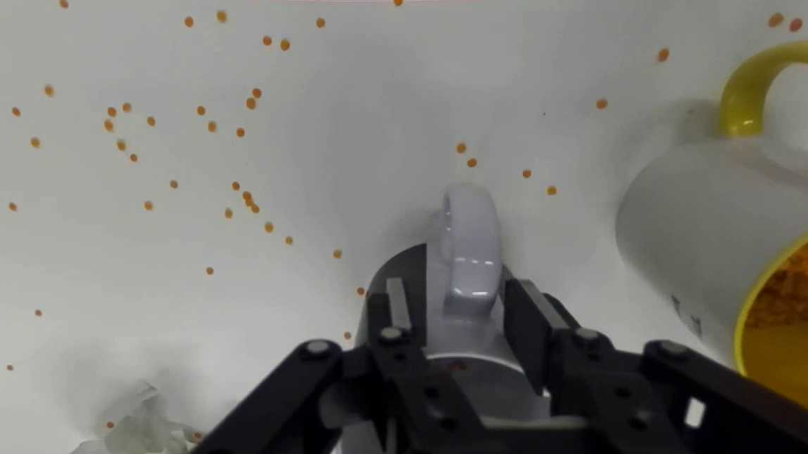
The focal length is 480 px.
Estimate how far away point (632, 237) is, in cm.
22.0
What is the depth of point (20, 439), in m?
0.338
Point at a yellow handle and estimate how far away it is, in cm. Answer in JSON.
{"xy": [743, 105], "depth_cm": 19.2}
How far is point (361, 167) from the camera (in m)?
0.236
